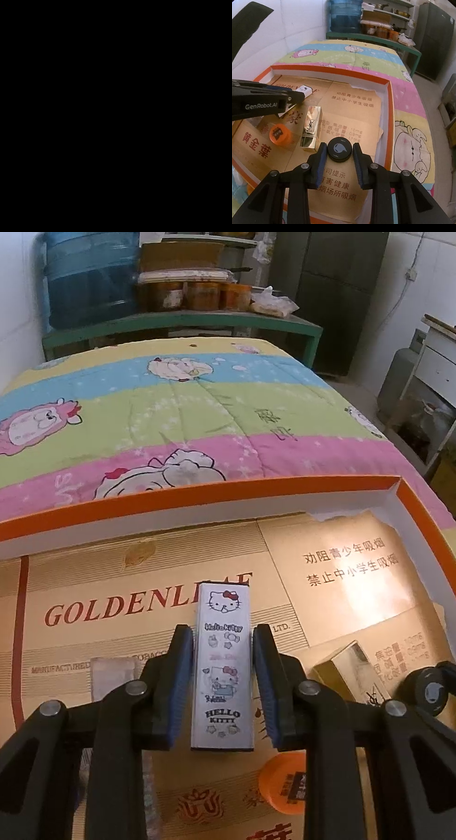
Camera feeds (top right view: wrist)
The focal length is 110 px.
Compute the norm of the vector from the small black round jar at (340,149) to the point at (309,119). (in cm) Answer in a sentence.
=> The segment joining the small black round jar at (340,149) and the point at (309,119) has a length of 5.4 cm.
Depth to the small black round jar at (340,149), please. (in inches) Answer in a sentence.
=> From where the picture was taken, the small black round jar at (340,149) is about 4.5 in away.
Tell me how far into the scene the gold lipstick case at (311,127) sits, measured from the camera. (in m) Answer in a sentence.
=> In this image, the depth of the gold lipstick case at (311,127) is roughly 0.123 m.
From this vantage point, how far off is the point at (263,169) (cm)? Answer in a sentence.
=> The estimated depth of the point at (263,169) from the camera is 9.8 cm.
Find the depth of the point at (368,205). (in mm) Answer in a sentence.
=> The estimated depth of the point at (368,205) from the camera is 83 mm.
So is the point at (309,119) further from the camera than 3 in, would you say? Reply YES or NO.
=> YES
